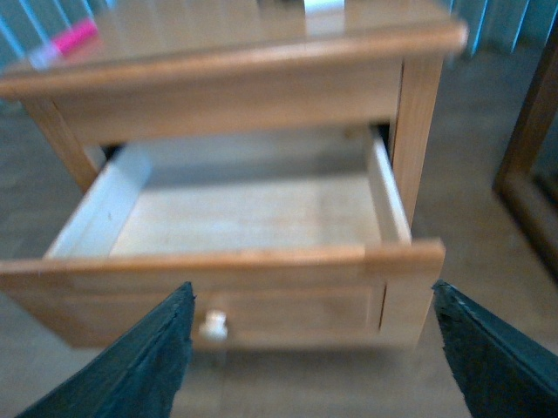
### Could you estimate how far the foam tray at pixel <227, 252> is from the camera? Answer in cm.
No foam tray in view.

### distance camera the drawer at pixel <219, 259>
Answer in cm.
25.4 cm.

